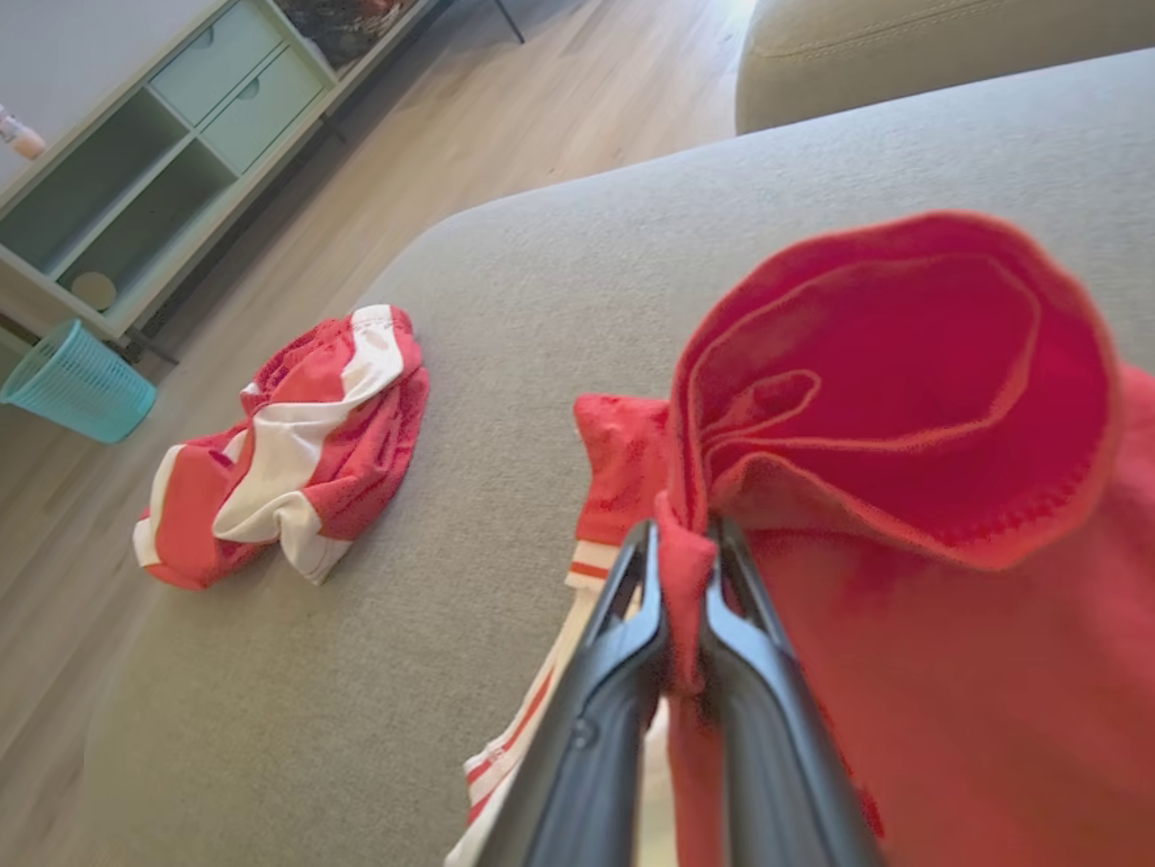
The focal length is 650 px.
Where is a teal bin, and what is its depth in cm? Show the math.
Position in the image: (76, 381)
Edge pixels: (53, 422), (114, 352)
Span in pixels = √((114 - 53)² + (422 - 352)²) = 93 px
Physical span ≈ 21.4 cm
Distance = focal length · physical span / span in pixels = 650 · 21.4 / 93 = 149.6 cm
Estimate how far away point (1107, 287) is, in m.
0.204
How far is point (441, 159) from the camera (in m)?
1.714
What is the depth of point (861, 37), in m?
0.480
